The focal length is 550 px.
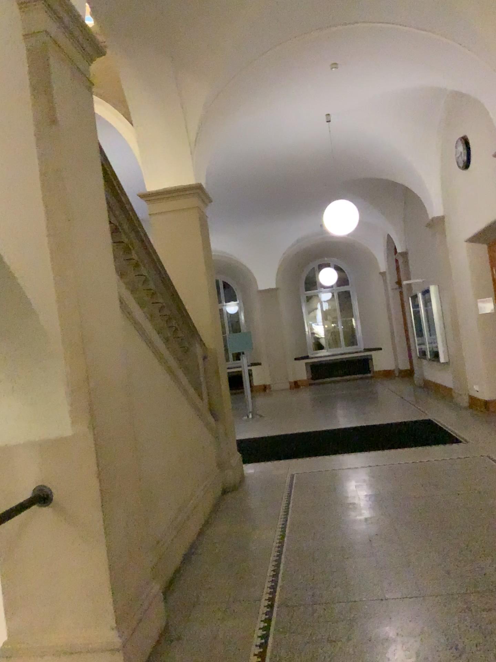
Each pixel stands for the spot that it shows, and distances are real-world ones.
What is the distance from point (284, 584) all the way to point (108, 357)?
1.79 metres

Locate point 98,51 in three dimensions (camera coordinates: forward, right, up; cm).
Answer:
(312, -84, 154)

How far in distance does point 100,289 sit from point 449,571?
101 inches

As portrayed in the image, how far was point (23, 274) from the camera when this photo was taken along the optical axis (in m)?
2.31

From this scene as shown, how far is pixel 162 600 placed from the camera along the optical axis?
3283 millimetres

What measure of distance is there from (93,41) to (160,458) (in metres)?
2.71

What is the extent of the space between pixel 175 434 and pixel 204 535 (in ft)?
2.70

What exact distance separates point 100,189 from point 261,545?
8.91ft

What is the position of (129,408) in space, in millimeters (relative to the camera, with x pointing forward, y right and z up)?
(3223, -689, -496)

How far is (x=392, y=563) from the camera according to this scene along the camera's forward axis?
3430 mm

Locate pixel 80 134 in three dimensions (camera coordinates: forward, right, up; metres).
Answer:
(2.90, -0.88, 0.99)

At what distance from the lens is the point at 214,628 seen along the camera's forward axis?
9.59 ft

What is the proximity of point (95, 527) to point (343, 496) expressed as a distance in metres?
2.99

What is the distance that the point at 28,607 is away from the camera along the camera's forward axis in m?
2.51

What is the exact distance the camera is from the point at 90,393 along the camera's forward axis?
2.60m

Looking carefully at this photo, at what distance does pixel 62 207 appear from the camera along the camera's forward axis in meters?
2.63

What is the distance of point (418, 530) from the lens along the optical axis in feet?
12.9

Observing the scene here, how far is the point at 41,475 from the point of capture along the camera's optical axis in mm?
2525

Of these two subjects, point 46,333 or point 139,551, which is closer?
point 46,333
